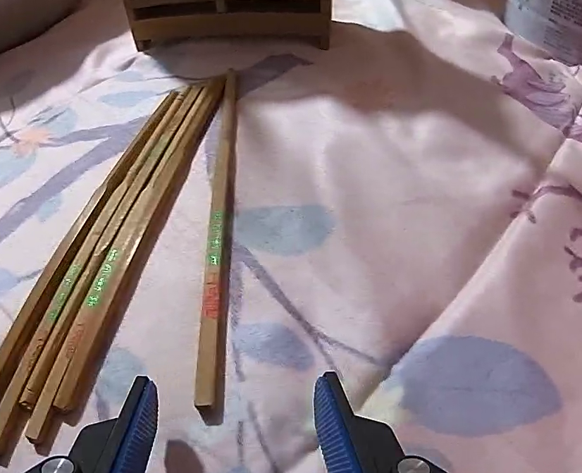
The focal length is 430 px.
The surface at 580,249 sits 0.167 meters from the camera.
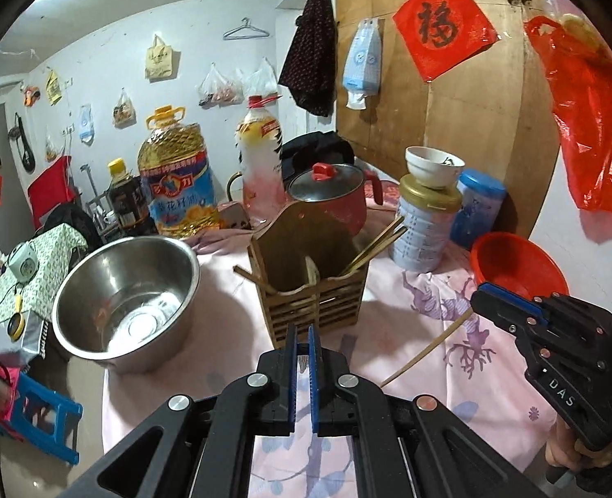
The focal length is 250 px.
The surface at 142,381 sits 0.289 meters from the camera.
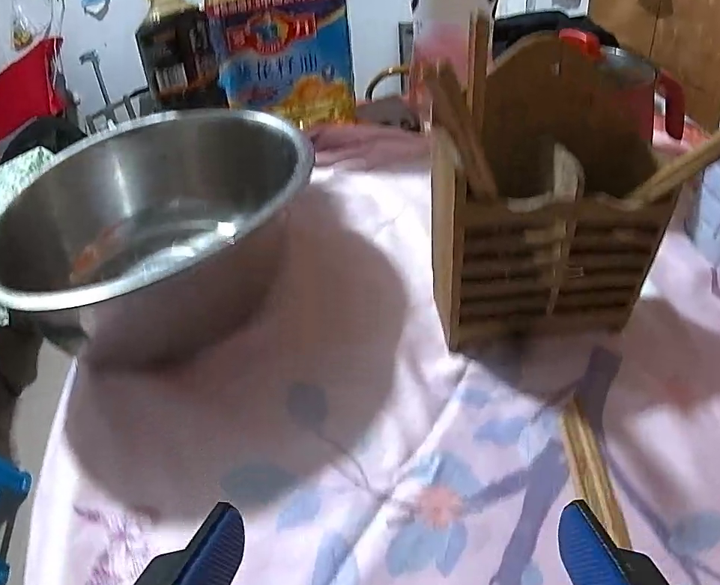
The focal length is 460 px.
The surface at 411,409 sits 0.280 meters from the camera.
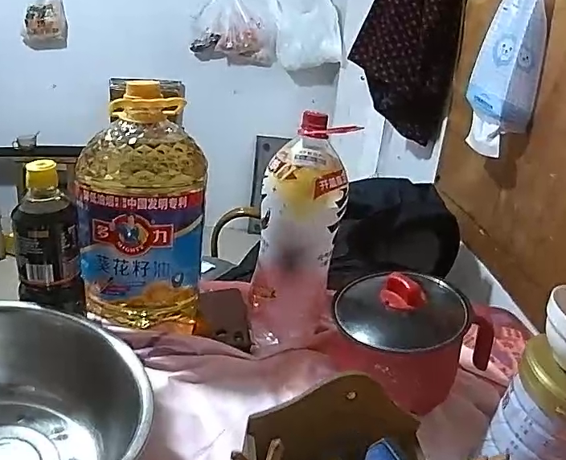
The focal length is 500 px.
The surface at 324,125 sits 0.585 meters from the camera.
